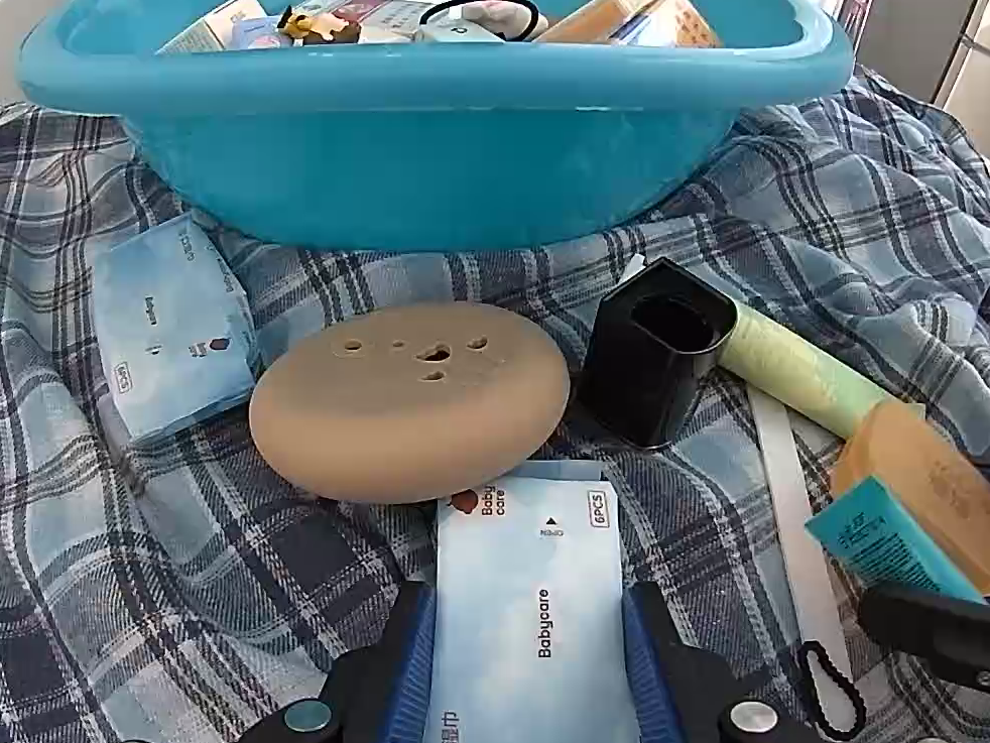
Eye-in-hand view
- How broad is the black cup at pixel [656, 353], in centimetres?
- roughly 3.2 cm
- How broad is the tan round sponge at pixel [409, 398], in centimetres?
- roughly 8.1 cm
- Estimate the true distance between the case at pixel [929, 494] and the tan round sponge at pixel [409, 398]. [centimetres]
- roughly 13.4 cm
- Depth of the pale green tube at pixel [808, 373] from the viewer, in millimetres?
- roughly 180 mm
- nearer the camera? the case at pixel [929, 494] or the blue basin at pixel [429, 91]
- the blue basin
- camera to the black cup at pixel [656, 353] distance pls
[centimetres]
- roughly 14.8 cm
